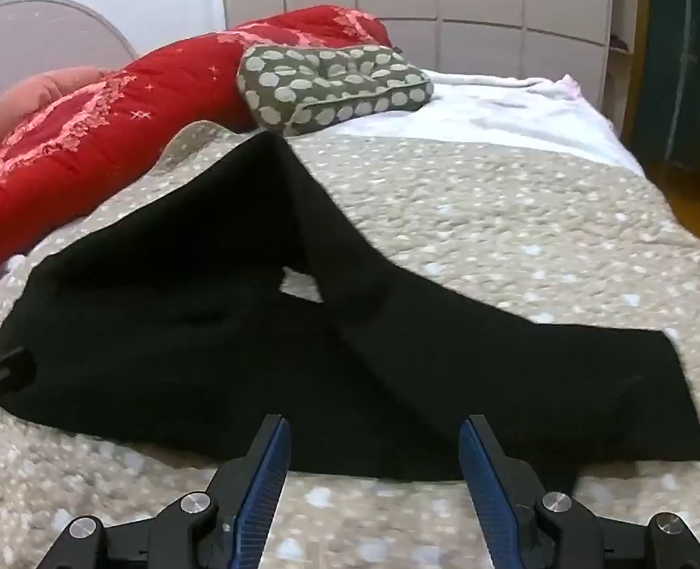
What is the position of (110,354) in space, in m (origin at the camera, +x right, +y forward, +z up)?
(-0.169, 0.242, -0.045)

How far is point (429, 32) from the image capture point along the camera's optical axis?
1722 mm

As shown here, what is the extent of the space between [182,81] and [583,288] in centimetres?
70.7

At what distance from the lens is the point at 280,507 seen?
0.174 metres

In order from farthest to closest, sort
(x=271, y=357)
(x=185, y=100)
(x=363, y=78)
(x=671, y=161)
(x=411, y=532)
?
(x=671, y=161)
(x=363, y=78)
(x=185, y=100)
(x=271, y=357)
(x=411, y=532)

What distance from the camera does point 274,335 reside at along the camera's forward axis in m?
0.248

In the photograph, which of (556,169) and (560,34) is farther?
(560,34)

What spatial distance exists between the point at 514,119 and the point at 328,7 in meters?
0.797

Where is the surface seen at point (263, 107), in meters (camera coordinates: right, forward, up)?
(-0.154, 0.651, 0.315)

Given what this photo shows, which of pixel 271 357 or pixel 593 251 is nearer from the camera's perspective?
pixel 271 357

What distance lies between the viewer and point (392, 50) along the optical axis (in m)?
0.851

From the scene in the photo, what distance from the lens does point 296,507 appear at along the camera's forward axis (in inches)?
6.84

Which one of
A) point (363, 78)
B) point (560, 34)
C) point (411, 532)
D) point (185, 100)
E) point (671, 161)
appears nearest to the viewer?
point (411, 532)

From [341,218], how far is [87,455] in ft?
0.753

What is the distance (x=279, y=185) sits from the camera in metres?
0.277

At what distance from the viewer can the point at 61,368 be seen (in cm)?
23.9

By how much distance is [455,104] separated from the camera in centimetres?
82.7

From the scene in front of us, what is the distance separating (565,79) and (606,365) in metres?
1.224

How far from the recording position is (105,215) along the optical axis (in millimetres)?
486

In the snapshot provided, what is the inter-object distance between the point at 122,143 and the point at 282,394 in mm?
539

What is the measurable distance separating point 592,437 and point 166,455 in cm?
23.6

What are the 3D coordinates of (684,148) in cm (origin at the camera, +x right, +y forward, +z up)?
(250.4, 212.5, 112.6)
